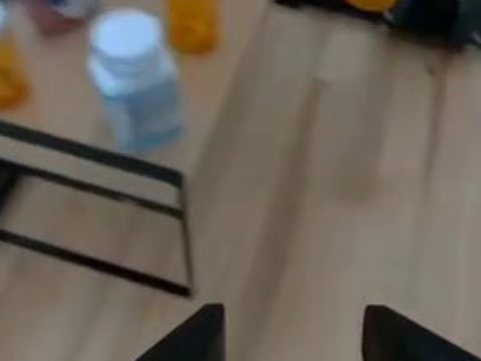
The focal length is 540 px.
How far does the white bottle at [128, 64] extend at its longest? Estimated 8.9 centimeters.
